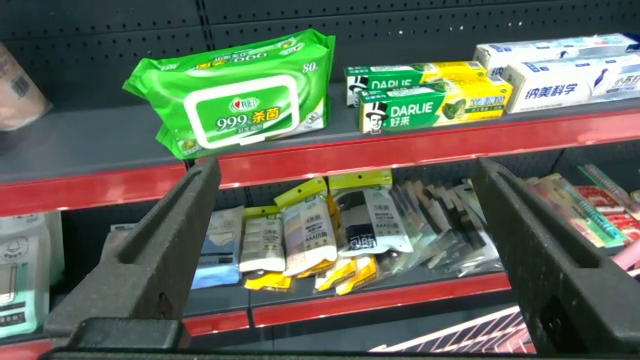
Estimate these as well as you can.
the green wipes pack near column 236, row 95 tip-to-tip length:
188 mm
